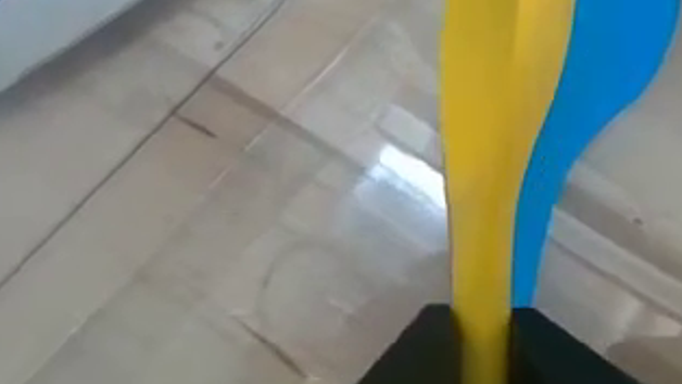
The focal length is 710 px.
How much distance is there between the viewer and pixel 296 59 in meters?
0.171

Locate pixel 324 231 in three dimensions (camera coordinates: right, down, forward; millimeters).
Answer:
(-3, 9, 163)

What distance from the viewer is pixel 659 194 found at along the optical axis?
0.153m

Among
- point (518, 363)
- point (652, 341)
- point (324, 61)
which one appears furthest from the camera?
point (324, 61)

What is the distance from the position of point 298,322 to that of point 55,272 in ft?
0.192

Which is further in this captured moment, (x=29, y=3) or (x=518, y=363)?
(x=29, y=3)

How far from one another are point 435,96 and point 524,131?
0.066 meters

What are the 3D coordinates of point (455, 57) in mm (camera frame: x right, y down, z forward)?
(17, -20, 105)

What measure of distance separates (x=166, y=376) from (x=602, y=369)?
0.112 m

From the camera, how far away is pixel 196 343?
0.164m

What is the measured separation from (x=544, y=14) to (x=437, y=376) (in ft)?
0.180

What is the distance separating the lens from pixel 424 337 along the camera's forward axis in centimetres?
9.1

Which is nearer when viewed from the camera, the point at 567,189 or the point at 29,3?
the point at 567,189

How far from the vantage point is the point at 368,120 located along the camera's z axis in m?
0.166

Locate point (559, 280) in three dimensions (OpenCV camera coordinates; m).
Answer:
(0.049, 0.020, 0.153)

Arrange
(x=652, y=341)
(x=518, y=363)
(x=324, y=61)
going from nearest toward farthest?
(x=518, y=363)
(x=652, y=341)
(x=324, y=61)

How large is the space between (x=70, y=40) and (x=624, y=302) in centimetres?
14.3

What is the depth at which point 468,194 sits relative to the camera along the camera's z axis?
0.101m

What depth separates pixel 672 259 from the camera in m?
0.150

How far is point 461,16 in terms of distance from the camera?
105 mm

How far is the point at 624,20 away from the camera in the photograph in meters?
0.156
